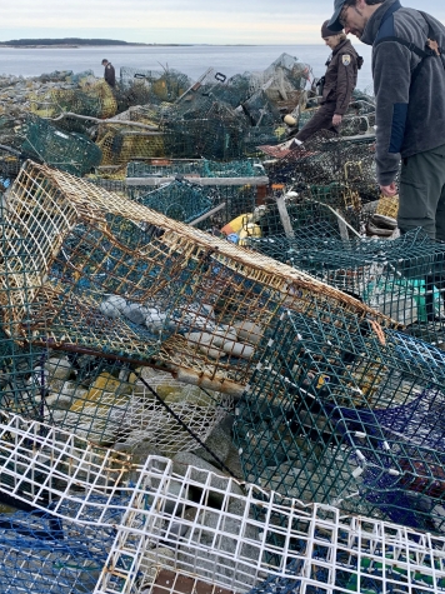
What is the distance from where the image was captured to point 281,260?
314cm

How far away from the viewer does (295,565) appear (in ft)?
5.10

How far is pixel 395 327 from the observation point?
2864 millimetres

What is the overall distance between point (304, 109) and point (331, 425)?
25.4 feet

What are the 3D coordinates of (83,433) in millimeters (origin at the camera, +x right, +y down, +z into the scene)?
(-544, 531, 2618)

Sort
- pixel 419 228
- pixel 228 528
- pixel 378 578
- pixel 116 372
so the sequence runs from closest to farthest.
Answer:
1. pixel 378 578
2. pixel 228 528
3. pixel 116 372
4. pixel 419 228

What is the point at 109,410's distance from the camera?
2.73m

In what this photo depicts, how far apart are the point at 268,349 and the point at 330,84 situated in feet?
13.7

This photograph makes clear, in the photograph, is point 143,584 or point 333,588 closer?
point 333,588

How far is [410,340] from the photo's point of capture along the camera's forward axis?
94.4 inches

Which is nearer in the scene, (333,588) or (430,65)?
(333,588)

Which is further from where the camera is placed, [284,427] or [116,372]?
[116,372]

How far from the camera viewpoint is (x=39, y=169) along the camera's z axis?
2.69 m

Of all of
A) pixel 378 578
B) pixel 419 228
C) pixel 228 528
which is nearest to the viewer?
pixel 378 578

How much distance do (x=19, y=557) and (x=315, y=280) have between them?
1.45m

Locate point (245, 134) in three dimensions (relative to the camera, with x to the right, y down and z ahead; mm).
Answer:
(239, -1682, 6910)

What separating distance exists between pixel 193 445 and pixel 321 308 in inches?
28.5

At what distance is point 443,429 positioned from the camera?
6.96 ft

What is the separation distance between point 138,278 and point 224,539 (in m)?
1.03

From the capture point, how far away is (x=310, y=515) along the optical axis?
163cm

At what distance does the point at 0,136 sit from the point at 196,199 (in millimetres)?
3343

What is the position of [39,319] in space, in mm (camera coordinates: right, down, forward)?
(-644, 79, 2341)

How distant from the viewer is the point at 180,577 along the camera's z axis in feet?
6.37
